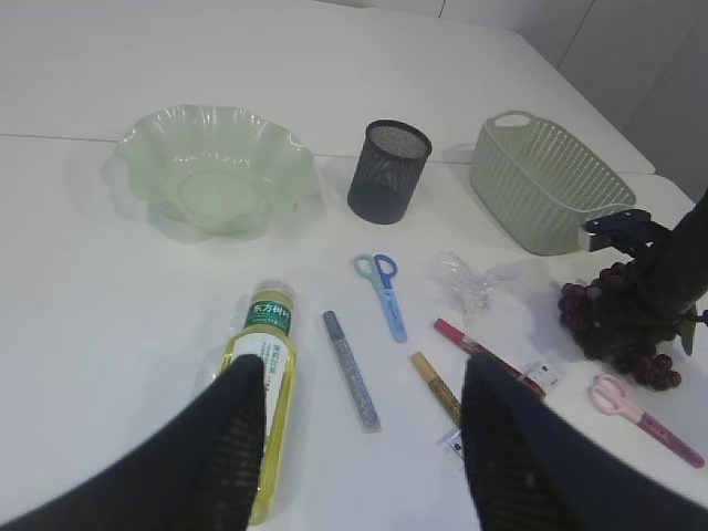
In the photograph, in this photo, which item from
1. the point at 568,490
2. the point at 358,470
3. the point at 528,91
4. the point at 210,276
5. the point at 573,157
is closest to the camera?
the point at 568,490

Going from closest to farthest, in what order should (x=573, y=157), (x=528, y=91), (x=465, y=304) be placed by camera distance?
(x=465, y=304), (x=573, y=157), (x=528, y=91)

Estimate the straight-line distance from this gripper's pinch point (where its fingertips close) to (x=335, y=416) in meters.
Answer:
0.379

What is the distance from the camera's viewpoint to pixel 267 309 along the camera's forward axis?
1.586ft

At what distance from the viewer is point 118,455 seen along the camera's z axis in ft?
1.354

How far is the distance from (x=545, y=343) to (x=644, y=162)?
0.578 meters

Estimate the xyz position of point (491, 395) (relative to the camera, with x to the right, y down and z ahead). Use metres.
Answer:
(0.024, 0.026, 0.097)

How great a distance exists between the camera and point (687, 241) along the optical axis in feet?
1.574

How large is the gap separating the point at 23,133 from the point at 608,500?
0.728m

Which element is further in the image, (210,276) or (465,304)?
(465,304)

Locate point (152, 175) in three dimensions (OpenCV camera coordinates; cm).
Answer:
(-22.6, -8.0, 60.9)

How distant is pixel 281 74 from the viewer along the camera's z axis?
90.5 centimetres

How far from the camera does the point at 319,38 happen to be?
104.4 cm

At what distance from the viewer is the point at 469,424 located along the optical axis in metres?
0.112

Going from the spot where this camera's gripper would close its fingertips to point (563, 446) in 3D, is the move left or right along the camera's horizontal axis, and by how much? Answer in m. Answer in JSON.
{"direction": "right", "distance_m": 0.028}

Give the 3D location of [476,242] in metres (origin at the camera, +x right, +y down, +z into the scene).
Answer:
(0.158, -0.005, 0.711)

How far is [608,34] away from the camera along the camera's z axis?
1431mm

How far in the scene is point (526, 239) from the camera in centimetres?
71.3

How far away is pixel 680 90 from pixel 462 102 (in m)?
0.884

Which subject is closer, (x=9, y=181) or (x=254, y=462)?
(x=254, y=462)

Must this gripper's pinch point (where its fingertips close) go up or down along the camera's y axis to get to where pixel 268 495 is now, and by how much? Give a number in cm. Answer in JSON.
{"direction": "down", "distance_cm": 13.7}

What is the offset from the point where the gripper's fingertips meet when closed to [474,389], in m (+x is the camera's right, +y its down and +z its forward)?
(0.021, -0.003, -0.013)

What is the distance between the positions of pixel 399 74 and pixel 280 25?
245mm

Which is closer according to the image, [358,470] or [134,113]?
[358,470]

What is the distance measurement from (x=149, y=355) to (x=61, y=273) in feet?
0.410

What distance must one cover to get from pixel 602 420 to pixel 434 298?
0.682 ft

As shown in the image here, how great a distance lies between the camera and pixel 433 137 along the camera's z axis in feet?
2.897
